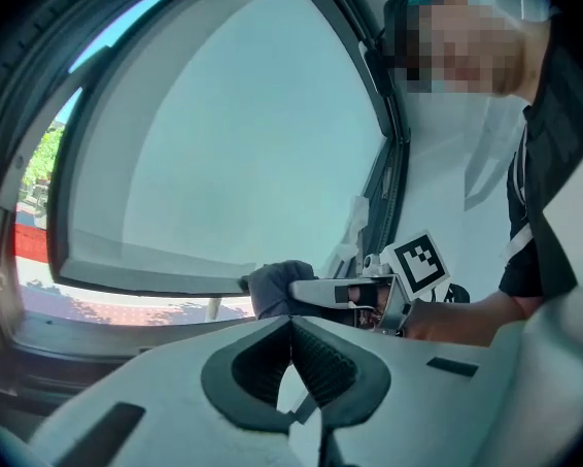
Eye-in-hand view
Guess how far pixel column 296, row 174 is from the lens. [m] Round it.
Approximately 0.37 m.
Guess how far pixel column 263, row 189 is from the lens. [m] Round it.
Approximately 0.33 m.
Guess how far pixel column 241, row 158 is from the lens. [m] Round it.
Approximately 0.27 m.
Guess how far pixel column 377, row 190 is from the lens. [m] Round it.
Approximately 0.62 m.
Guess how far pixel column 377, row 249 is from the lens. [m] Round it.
Approximately 0.57 m.
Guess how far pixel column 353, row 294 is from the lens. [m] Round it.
Approximately 0.16 m.
